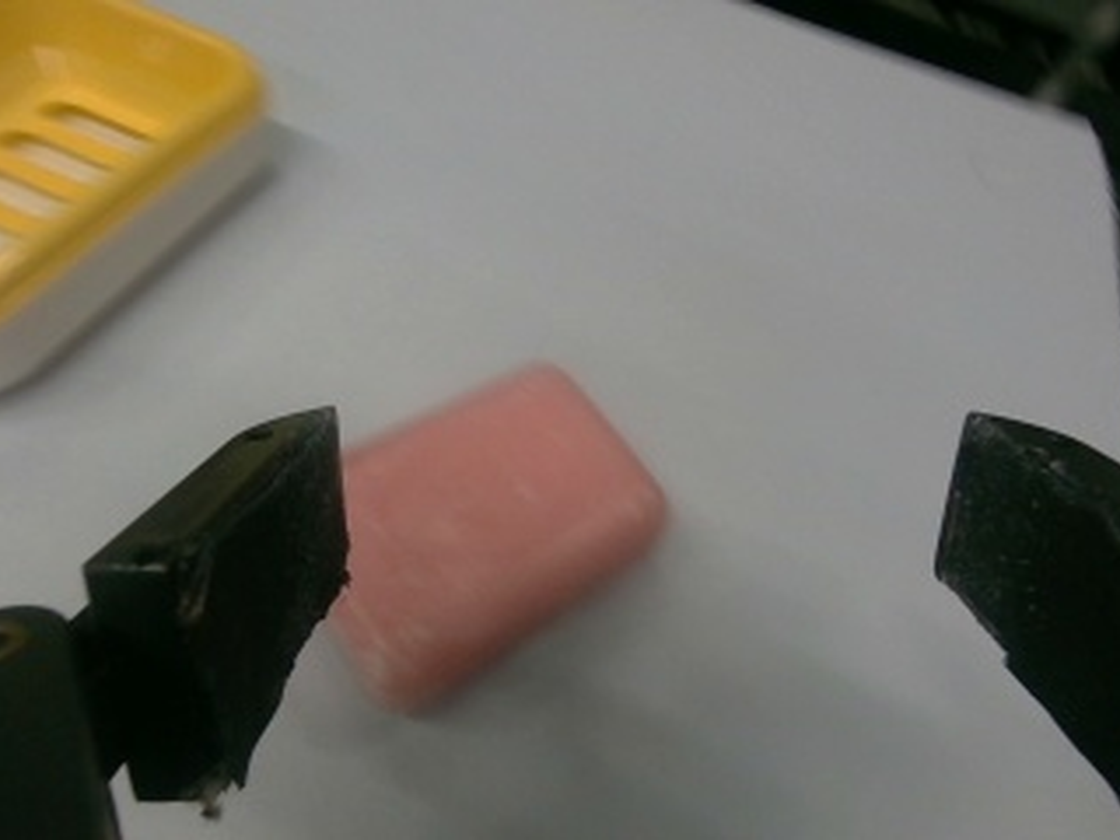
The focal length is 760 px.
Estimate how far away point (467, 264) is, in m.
0.24
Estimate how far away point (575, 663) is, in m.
0.18
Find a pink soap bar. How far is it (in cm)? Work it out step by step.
Pixel: (502, 495)
Edge pixels: (333, 621), (608, 422)
Size in the image = √((608 − 333)² + (621 − 422)²) = 339 px
Actual size ≈ 7.5 cm
Depth = focal length × actual size ÷ size in the image = 760 × 7.5 ÷ 339 = 16.8 cm
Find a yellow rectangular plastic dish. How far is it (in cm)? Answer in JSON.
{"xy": [43, 124], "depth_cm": 22.6}
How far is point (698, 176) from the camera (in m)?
0.29
